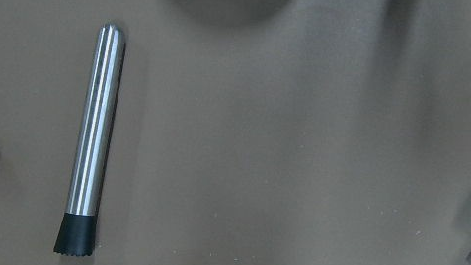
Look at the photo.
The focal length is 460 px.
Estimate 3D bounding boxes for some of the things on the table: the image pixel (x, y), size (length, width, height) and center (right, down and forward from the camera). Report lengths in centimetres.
- metal muddler: [77, 232], [20.2, 2.9, 2.5], [-12.5, 0.6, 41.1] cm

